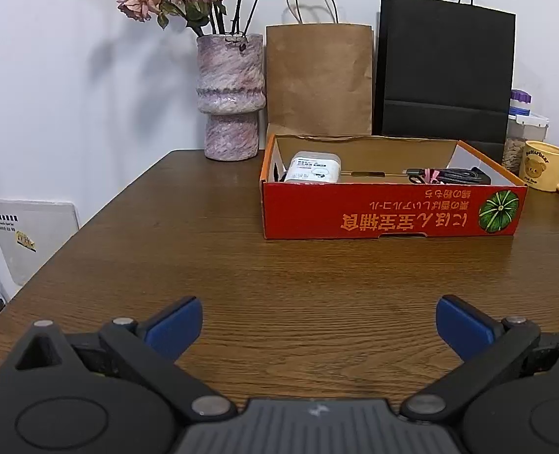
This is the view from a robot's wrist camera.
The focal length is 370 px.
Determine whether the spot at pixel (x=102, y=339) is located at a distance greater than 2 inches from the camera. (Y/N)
Y.
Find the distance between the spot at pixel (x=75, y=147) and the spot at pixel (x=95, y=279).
Roughly 26.3 inches.
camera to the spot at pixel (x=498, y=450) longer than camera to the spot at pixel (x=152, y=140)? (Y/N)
N.
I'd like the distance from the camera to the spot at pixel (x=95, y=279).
Roughly 14.2 inches.
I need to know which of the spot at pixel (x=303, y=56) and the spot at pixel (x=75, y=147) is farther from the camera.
The spot at pixel (x=75, y=147).
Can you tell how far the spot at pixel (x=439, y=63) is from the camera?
Roughly 22.8 inches.
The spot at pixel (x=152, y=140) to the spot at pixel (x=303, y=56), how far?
Roughly 16.1 inches.
